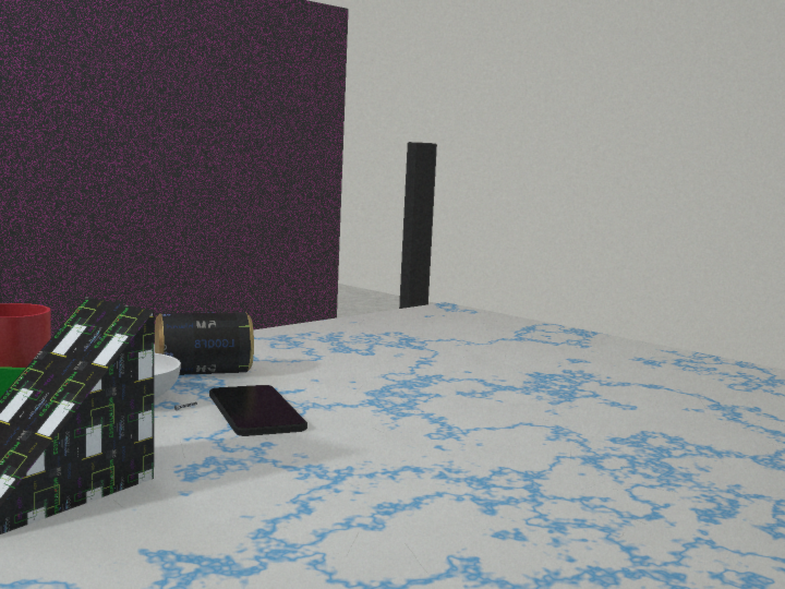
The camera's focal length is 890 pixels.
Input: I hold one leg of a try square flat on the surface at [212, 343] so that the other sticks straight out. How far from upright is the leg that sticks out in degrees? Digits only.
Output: 77
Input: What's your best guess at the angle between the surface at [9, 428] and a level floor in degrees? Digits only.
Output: 41
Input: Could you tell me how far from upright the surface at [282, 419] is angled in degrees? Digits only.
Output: 90
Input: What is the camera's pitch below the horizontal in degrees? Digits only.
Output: 9
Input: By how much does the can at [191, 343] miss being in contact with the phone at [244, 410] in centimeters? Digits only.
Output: 5.9
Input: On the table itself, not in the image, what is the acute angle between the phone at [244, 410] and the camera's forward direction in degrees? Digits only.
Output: 23
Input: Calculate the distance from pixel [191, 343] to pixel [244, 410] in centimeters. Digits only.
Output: 16.0
